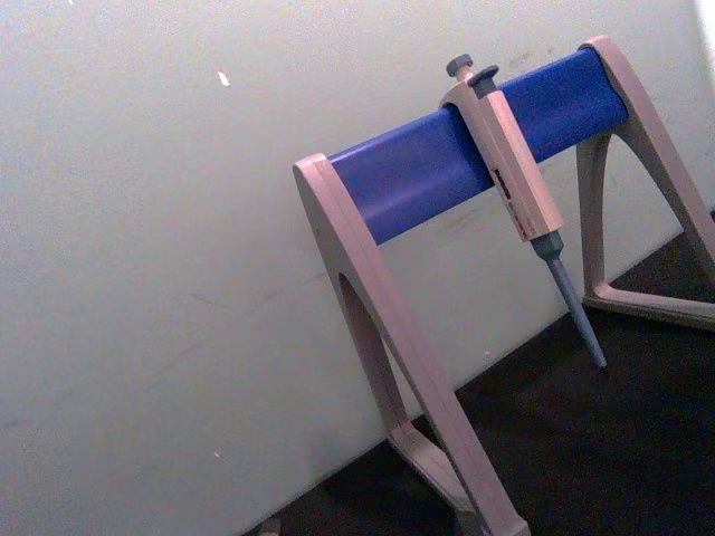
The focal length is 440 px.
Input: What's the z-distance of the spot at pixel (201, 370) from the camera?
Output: about 37 cm
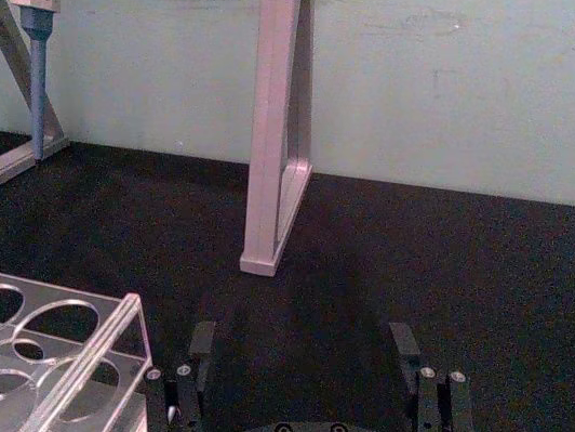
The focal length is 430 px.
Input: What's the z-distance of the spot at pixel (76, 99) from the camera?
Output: about 47 cm
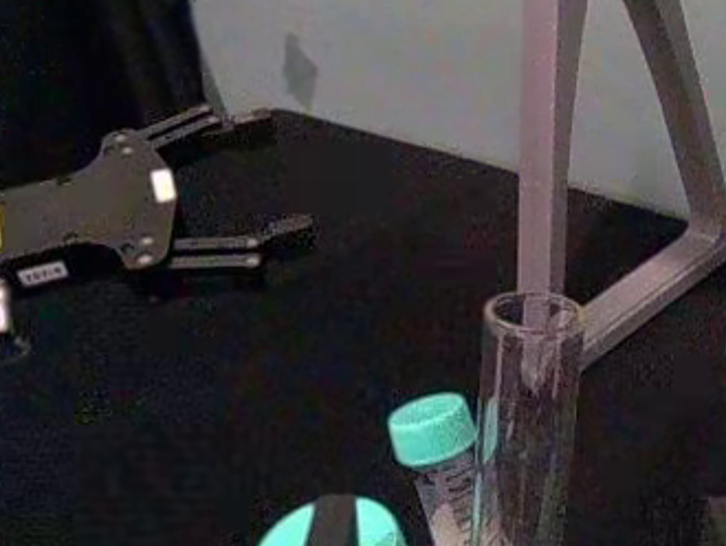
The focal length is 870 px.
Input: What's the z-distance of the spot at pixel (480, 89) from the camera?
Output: about 64 cm
